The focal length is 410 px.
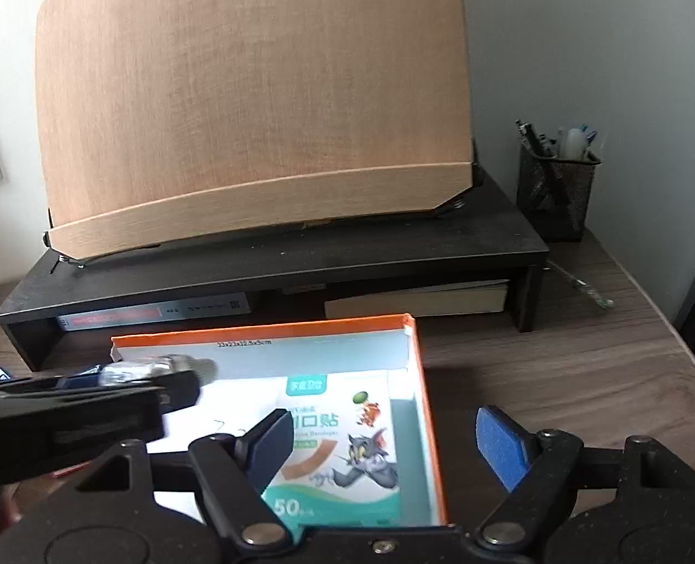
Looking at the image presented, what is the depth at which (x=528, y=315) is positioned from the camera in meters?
0.29

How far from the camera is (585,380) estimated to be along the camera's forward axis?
256 millimetres

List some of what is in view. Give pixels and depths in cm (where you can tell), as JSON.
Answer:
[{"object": "bandage box", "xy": [343, 443], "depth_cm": 20.6}, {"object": "mesh pen cup", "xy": [555, 189]}]

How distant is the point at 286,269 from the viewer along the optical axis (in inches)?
10.88

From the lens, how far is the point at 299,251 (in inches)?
11.45

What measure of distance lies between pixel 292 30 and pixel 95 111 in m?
0.18

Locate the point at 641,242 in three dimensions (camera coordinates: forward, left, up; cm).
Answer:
(50.3, -44.1, 7.0)

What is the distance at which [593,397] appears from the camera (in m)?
0.24

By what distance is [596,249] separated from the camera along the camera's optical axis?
0.39 m

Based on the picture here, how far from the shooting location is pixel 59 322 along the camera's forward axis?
1.208 feet

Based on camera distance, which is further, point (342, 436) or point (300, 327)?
point (300, 327)

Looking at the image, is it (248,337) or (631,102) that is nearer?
(248,337)

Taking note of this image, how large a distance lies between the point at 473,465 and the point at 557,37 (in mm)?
440

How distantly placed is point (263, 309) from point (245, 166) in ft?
0.41

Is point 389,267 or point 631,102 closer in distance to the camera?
point 389,267

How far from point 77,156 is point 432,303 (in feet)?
1.12

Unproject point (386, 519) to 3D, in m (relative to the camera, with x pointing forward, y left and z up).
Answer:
(0.169, -0.017, -0.111)

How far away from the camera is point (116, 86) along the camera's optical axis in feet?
0.92
